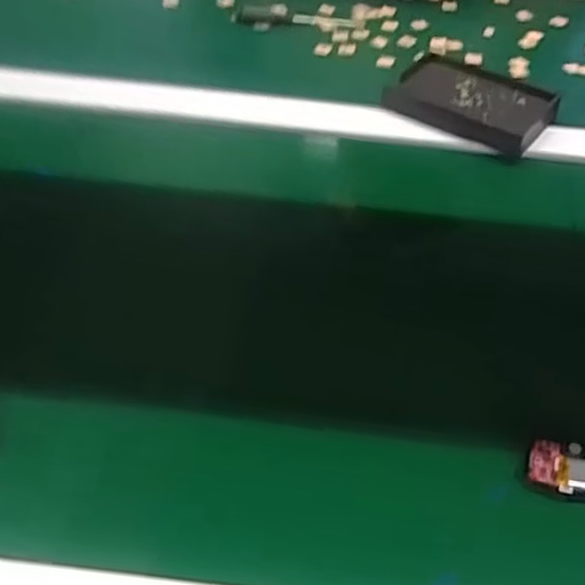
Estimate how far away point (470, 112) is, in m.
0.68
